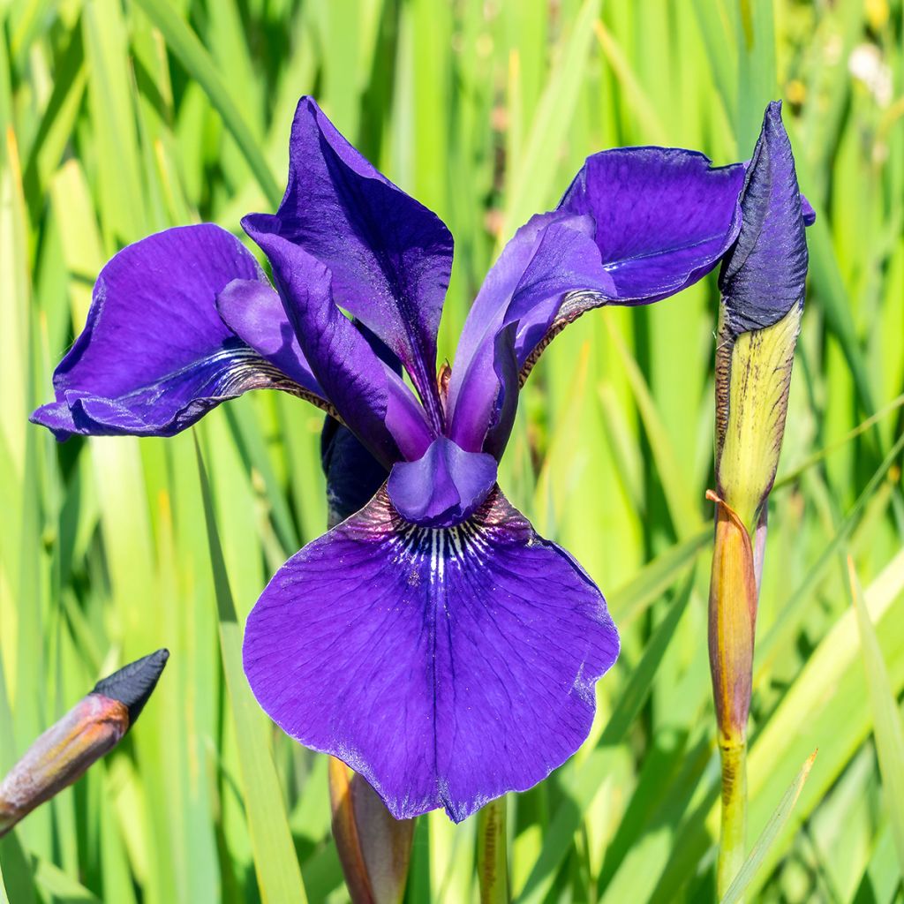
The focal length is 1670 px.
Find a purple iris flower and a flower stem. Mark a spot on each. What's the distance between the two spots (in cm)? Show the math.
Purple iris flower: at (440, 537), depth: about 19.1 cm
Flower stem: at (732, 814), depth: about 19.2 cm
Difference in the image plane: about 4.6 cm
Depth difference = 19.2 - 19.1 = 0.1 cm
Total distance = sqrt(difference in the image plane^2 + depth difference^2) = sqrt(4.6^2 + 0.1^2) = 4.6 cm
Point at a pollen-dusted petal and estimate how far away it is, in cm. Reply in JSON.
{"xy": [434, 654], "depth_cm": 17.8}
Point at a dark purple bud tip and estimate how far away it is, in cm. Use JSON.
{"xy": [767, 236], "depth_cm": 19.0}
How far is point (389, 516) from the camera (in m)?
0.191
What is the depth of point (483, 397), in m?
0.196
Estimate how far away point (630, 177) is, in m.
0.208
